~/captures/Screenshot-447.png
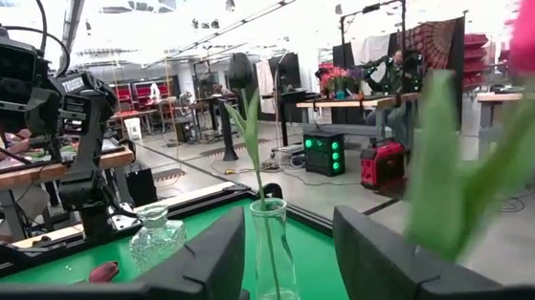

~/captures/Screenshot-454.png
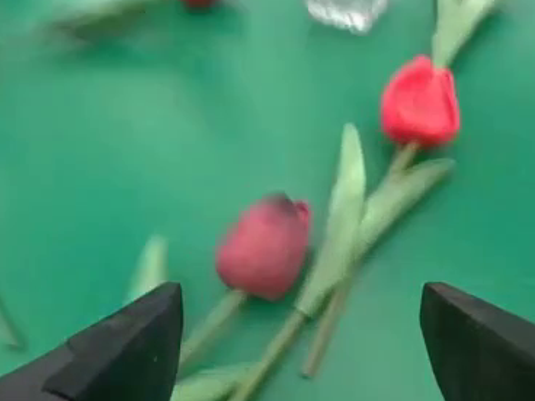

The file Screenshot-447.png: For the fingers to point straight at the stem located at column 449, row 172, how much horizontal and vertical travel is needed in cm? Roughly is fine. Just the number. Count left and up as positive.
(-5, 2)
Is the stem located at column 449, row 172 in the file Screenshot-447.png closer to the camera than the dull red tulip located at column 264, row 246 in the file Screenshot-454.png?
yes
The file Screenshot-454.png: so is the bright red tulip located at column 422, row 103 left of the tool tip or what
no
